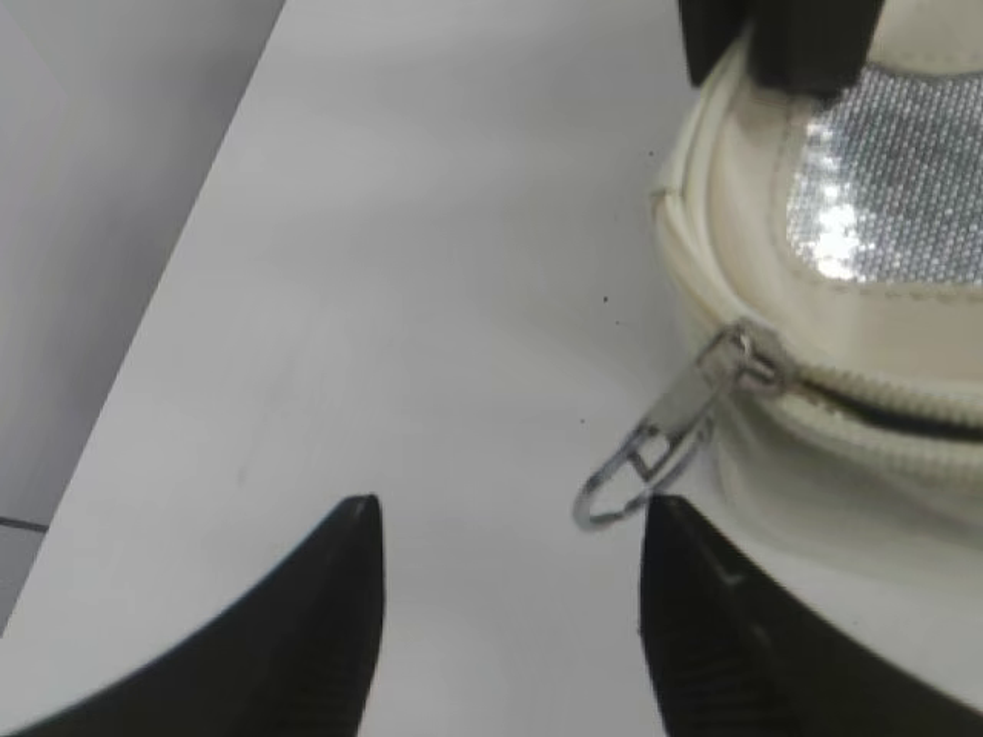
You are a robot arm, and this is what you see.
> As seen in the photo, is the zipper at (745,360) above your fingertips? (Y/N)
Y.
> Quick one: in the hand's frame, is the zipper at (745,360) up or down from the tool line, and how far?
It's 3.3 centimetres up in the gripper's frame.
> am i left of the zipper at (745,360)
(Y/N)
Y.
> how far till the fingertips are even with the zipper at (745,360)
That'd be 0.5 centimetres.
